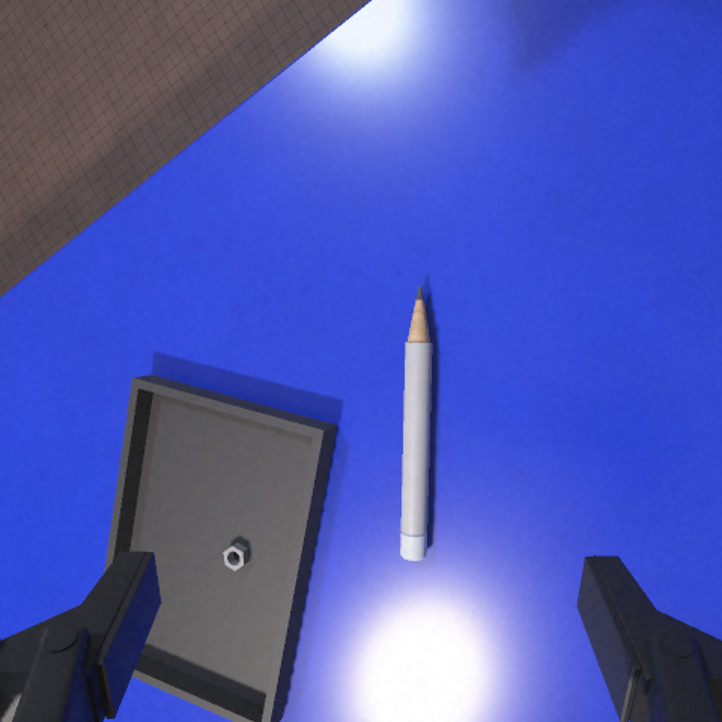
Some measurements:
I need to center on the pen. Shift left or right? -> The answer is right.
Which one is less far from the gripper tips: the tray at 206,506 or the point at 77,358? -> The tray is nearest.
What left-right shift would put the TCP in line with the nut? Answer in centimetres. -> Roughly 5.8 centimetres left for the nut.
How much does the wrist need to advance for the fingertips to be even with the nut? Answer in centimetres. -> It's 13.6 centimetres.
Looking at the image, is the point at 679,54 situated on the gripper's left or right? -> That's right.
wrist cam: the point at 679,54 above or below the jaws' center line, how far
Answer in centimetres. -> Approximately 9.4 centimetres up.
